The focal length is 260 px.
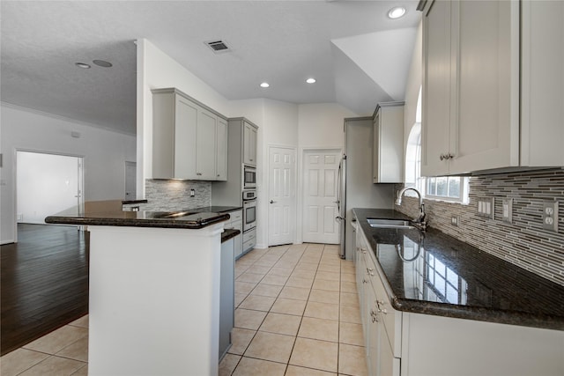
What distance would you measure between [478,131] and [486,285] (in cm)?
56

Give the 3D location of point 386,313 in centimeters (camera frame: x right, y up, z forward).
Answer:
(42, -51, 105)

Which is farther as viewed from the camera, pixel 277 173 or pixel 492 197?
pixel 277 173

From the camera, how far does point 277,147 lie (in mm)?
5145

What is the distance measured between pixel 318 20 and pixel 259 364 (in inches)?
121

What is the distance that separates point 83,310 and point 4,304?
77 centimetres

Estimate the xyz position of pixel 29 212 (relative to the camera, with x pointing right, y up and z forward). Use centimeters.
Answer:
(-728, -71, 743)

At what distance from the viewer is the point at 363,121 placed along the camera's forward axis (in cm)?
420

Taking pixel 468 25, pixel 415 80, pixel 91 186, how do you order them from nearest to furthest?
pixel 468 25, pixel 415 80, pixel 91 186

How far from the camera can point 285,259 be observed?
4262 mm

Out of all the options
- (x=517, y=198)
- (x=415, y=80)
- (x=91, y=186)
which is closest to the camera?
(x=517, y=198)

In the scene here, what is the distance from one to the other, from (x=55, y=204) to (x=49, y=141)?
8.19 ft

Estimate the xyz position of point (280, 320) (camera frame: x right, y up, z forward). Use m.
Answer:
(-0.01, -1.21, 2.36)

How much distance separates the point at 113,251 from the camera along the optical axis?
1424 mm

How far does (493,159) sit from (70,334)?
3.05 meters

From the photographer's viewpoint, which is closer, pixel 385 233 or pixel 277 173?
pixel 385 233

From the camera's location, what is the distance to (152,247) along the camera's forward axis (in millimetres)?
1381

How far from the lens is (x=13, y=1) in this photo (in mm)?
2287

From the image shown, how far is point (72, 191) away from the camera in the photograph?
7.00 m

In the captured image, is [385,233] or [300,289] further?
[300,289]

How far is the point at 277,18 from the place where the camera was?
2.58 meters

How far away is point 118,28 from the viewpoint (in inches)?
108

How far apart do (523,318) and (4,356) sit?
2994 millimetres
